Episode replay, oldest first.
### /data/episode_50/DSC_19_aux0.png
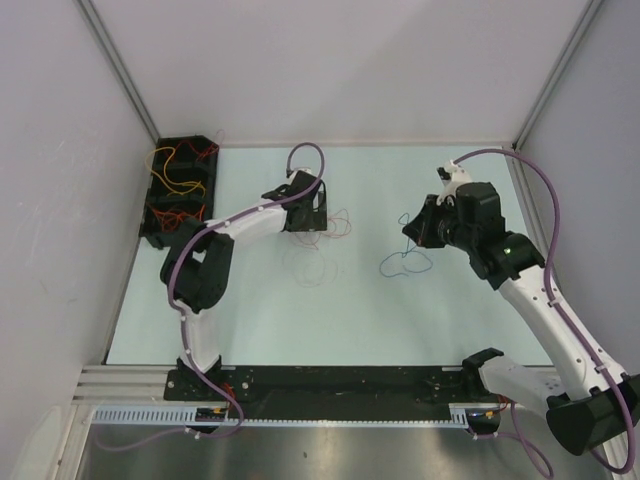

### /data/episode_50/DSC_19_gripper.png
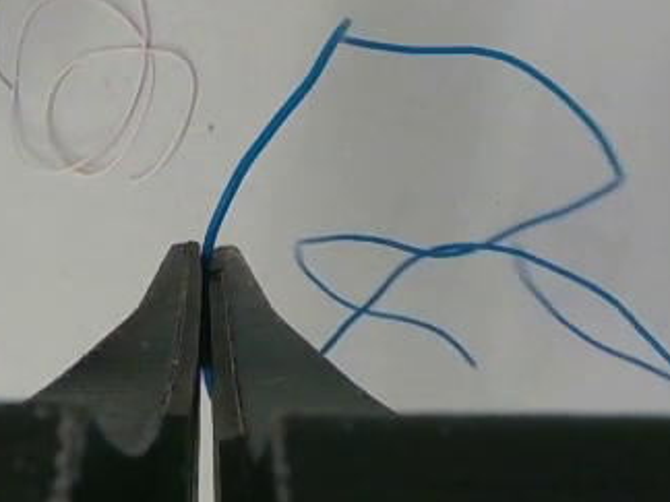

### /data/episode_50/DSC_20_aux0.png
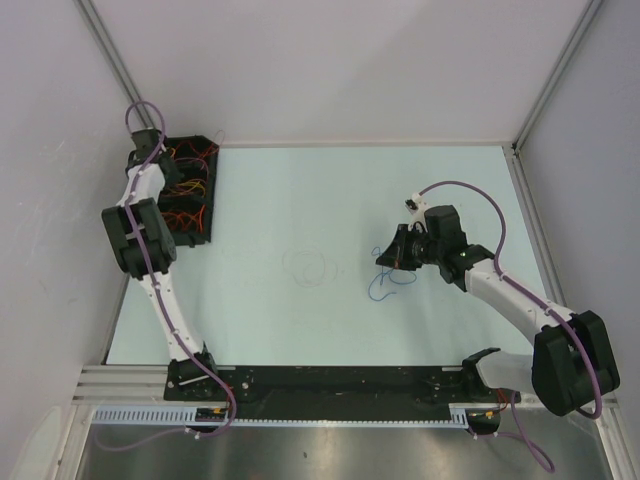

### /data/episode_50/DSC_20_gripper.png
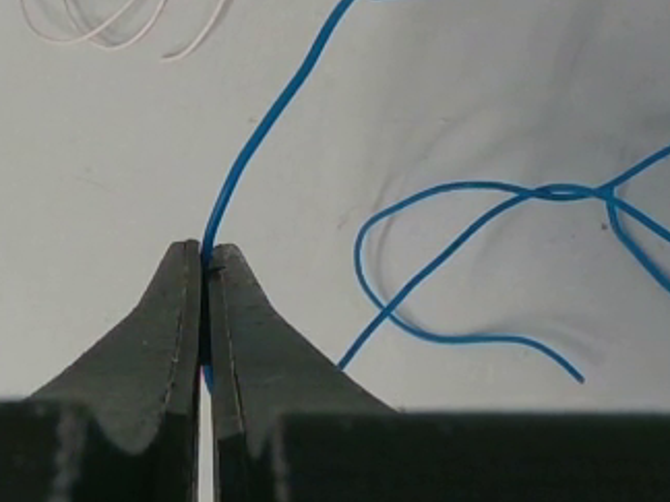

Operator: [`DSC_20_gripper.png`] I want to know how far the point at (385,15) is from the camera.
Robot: The depth at the point at (385,15) is 244 millimetres.
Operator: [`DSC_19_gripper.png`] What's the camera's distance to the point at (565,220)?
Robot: The point at (565,220) is at a depth of 362 millimetres.
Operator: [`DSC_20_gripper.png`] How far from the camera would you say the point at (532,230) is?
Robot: The estimated depth of the point at (532,230) from the camera is 237 millimetres.
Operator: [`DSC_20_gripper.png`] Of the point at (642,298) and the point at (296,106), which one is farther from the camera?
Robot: Seen from the camera, of the point at (296,106) and the point at (642,298) the further one is the point at (296,106).
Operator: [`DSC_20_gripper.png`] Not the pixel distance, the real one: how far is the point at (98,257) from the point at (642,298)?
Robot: The direct distance between the point at (98,257) and the point at (642,298) works out to 206 millimetres.
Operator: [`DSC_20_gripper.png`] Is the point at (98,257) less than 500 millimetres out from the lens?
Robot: Yes.
